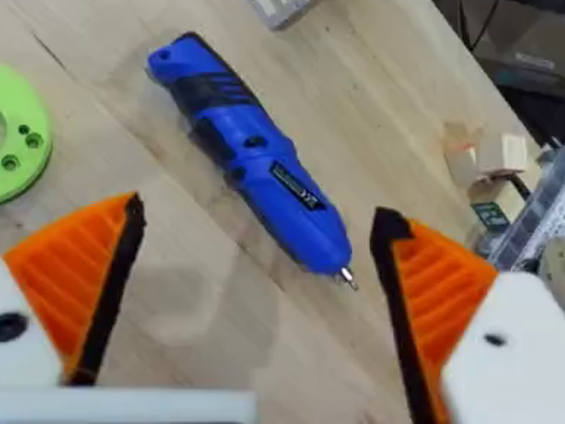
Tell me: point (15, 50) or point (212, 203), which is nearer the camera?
point (15, 50)
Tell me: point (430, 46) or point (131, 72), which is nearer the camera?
point (131, 72)
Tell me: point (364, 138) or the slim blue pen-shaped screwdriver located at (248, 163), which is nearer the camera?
the slim blue pen-shaped screwdriver located at (248, 163)
